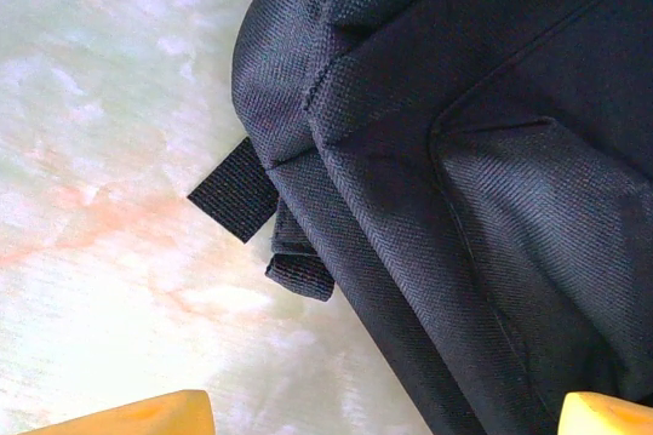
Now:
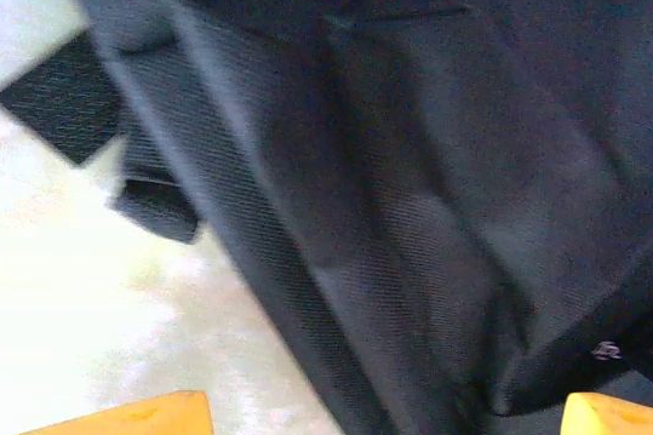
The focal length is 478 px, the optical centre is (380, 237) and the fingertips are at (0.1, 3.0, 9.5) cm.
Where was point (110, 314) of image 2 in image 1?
[263, 344]
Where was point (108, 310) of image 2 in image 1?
[261, 342]
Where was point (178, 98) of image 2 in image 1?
[317, 193]
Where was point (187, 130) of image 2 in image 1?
[323, 217]
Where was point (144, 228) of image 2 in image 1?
[289, 285]
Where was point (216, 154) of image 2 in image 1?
[345, 235]
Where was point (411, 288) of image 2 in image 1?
[511, 336]
